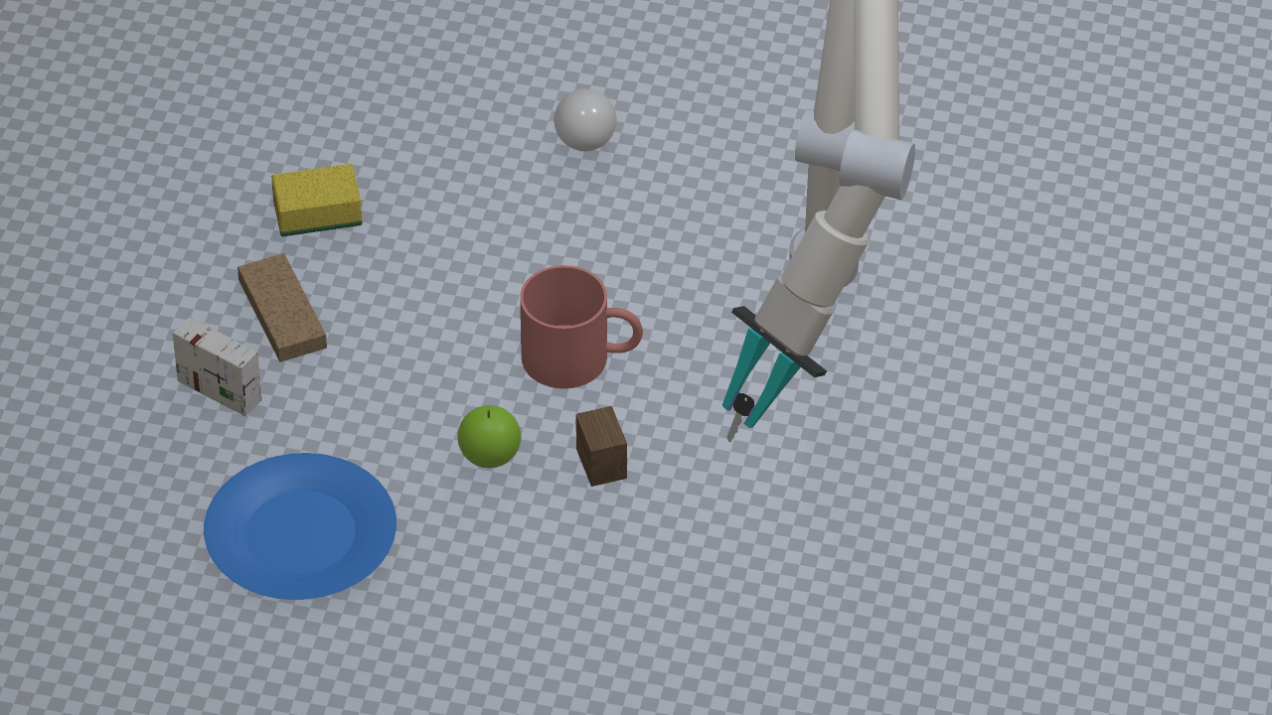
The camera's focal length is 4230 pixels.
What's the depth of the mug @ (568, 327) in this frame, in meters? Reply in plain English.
Depth: 4.23 meters.
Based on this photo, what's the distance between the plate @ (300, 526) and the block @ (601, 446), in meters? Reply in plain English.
Roughly 0.31 meters in a straight line.
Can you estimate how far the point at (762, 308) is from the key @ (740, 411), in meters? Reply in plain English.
Estimated: 0.11 meters.
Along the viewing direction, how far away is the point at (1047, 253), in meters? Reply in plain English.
Roughly 4.43 meters from the viewpoint.
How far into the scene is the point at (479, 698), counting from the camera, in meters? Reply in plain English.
Close to 4.03 meters.
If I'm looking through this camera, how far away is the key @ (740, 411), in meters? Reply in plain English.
Around 4.11 meters.
